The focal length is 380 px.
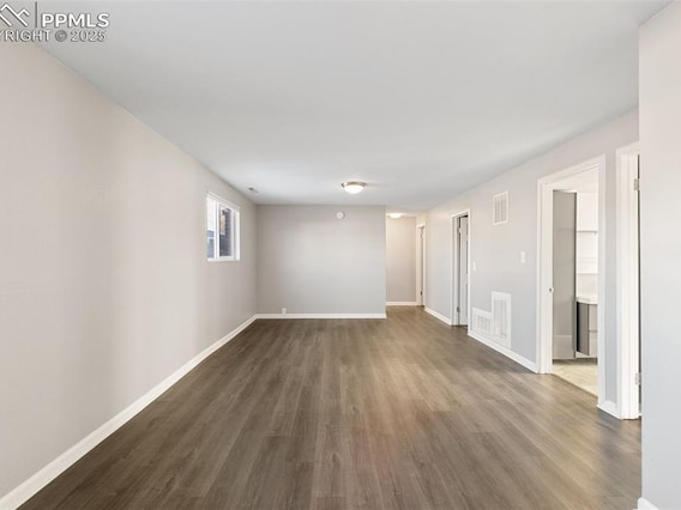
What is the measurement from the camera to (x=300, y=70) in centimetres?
225

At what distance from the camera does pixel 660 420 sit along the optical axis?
1737 millimetres

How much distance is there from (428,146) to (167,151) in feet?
8.43

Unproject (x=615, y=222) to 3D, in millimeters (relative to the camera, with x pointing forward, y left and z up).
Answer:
(3036, -2236, 268)

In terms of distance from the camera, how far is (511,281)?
4.80m

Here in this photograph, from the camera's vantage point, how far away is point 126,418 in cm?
290

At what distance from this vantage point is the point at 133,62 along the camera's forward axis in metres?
2.20

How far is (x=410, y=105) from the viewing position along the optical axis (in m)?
2.77

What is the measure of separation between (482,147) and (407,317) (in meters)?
4.99

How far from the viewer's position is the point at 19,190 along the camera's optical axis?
6.31 ft

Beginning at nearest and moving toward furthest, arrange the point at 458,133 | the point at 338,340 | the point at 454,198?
the point at 458,133, the point at 338,340, the point at 454,198

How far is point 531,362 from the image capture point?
14.1 ft

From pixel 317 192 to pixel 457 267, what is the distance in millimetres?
3047

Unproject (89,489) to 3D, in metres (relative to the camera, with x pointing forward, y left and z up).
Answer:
(2.06, 1.37, -1.28)

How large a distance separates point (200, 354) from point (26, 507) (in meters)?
2.67

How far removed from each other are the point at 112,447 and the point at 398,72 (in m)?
3.04

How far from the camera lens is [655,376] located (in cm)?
176

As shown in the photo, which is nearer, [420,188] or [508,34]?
[508,34]

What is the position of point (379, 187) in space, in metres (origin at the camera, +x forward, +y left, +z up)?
(5.98, -0.62, 1.08)

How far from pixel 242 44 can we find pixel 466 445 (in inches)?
111

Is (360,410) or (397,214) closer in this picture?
(360,410)

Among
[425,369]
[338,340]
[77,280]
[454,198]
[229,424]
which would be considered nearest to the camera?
[77,280]

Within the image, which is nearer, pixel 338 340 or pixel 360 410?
pixel 360 410
